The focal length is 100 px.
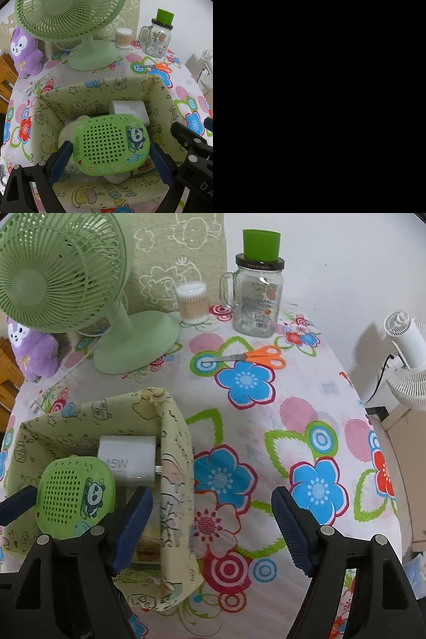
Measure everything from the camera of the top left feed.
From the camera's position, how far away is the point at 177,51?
0.436 meters

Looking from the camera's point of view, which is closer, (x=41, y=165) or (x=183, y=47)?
(x=41, y=165)

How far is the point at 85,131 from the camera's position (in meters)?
0.117

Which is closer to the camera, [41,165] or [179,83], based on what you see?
[41,165]

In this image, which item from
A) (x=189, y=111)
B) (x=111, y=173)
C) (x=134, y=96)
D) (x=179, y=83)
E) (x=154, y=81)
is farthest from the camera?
(x=179, y=83)

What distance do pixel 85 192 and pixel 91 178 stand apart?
5.9 cm

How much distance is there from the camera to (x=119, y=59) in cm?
30.2

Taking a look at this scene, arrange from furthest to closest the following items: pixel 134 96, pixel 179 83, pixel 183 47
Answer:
pixel 183 47
pixel 179 83
pixel 134 96

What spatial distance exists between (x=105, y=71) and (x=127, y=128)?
0.680 ft

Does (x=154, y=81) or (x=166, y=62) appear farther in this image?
(x=166, y=62)

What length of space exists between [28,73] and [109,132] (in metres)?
0.381

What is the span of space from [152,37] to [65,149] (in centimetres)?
36.5

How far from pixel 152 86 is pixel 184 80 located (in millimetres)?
234

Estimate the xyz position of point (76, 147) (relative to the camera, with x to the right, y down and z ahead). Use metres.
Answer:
(-0.036, 0.047, 0.107)

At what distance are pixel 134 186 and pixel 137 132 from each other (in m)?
0.073

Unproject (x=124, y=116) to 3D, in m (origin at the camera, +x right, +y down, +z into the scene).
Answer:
(0.022, 0.013, 0.123)

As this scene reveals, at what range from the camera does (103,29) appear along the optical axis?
31.8 centimetres

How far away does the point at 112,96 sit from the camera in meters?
0.155

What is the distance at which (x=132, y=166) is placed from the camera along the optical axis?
0.092 metres

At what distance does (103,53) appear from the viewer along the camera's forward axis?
292 millimetres

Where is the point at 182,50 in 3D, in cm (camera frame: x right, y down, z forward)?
(46.3, -36.0, 42.3)

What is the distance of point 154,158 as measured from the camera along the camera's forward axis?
0.087 meters

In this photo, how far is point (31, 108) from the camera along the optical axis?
23.7 centimetres
